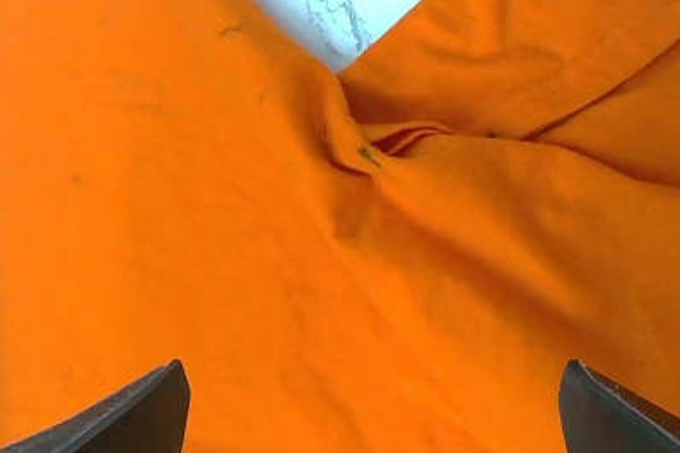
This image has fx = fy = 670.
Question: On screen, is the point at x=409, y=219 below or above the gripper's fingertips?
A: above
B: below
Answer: A

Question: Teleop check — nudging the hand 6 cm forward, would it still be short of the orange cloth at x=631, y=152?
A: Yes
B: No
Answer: A

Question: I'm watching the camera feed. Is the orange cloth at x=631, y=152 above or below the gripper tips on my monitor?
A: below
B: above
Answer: B

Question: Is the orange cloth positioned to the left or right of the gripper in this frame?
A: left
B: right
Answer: B

